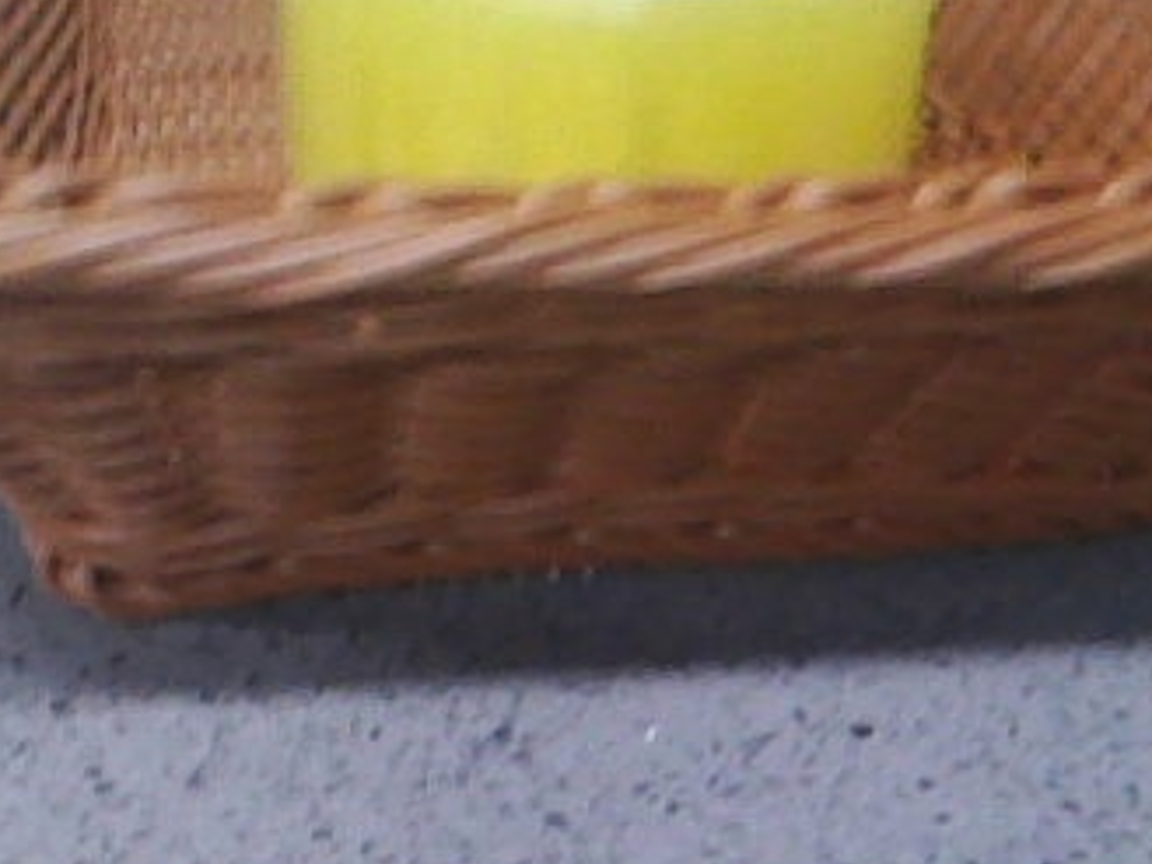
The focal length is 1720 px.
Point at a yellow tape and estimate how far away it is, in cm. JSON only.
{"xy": [516, 22], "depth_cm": 25.4}
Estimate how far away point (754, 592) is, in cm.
23.9
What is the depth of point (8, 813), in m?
0.194
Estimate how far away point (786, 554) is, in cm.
24.2
